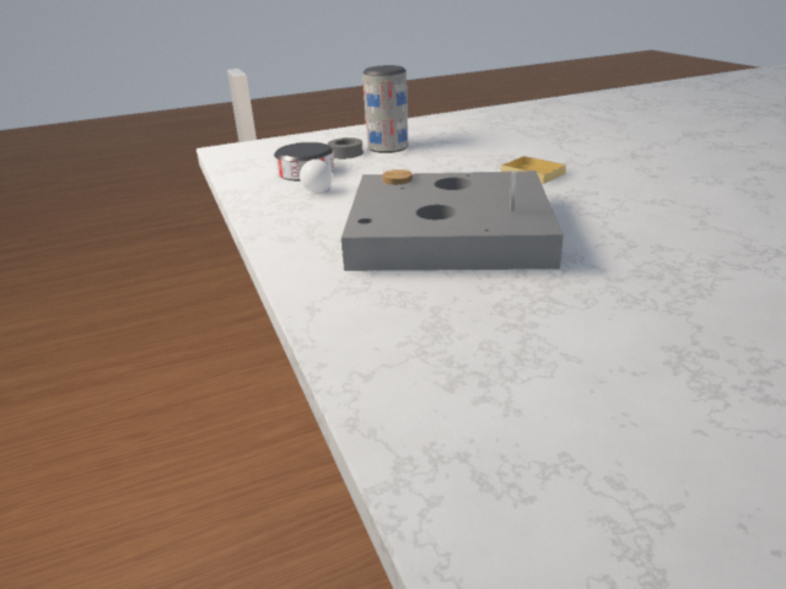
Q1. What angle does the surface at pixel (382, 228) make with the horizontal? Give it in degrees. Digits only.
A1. 0

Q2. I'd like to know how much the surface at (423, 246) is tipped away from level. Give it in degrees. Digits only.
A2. 90

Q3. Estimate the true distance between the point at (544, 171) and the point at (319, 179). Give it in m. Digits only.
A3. 0.310

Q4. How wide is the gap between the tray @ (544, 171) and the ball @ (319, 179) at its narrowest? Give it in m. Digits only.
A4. 0.231

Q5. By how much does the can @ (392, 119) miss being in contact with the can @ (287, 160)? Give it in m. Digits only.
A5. 0.085

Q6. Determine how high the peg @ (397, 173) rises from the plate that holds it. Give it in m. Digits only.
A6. 0.008

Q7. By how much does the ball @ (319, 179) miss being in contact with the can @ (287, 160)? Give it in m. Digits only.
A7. 0.025

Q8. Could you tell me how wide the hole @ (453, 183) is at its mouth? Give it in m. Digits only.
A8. 0.045

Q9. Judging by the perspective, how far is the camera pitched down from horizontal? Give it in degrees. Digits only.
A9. 29

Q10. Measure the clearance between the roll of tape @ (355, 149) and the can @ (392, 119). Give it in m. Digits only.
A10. 0.010

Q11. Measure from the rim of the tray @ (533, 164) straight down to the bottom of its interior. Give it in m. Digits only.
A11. 0.011

